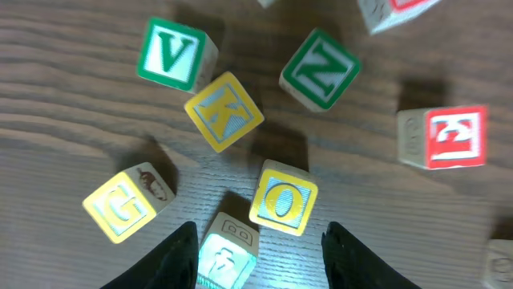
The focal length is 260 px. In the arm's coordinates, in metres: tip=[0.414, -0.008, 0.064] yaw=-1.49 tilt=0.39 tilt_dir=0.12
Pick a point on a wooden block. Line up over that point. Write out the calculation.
Wooden block: at (285, 195)
Spot straight below the gripper: (257, 204)
Offset right in the picture ≈ 0.014 m
Offset up in the picture ≈ 0.005 m
Picture right, in the arm's axes = (cos(yaw), sin(yaw)) = (cos(-1.49), sin(-1.49)) = (0.081, -0.997)
Picture up, in the arm's axes = (-sin(yaw), cos(yaw)) = (0.997, 0.081)
Move = offset right × picture right + offset up × picture up = 0.014 × (0.081, -0.997) + 0.005 × (0.997, 0.081) = (0.006, -0.014) m
Goal = tip + move = (0.414, -0.008) + (0.006, -0.014) = (0.420, -0.022) m
Distance to move = √(0.006² + (-0.014)²) = 0.015 m
Lined up before the move (within 0.02 m)? 0.015 < 0.02, so yes
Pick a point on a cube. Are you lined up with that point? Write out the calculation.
Cube: at (180, 52)
Spot straight below the gripper: (257, 204)
Offset right in the picture ≈ -0.039 m
Offset up in the picture ≈ 0.076 m
Picture right, in the arm's axes = (cos(yaw), sin(yaw)) = (cos(-1.49), sin(-1.49)) = (0.081, -0.997)
Picture up, in the arm's axes = (-sin(yaw), cos(yaw)) = (0.997, 0.081)
Move = offset right × picture right + offset up × picture up = -0.039 × (0.081, -0.997) + 0.076 × (0.997, 0.081) = (0.073, 0.045) m
Goal = tip + move = (0.414, -0.008) + (0.073, 0.045) = (0.487, 0.037) m
Distance to move = √(0.073² + 0.045²) = 0.086 m
Lined up (within 0.02 m)? 0.086 ≥ 0.02, so no
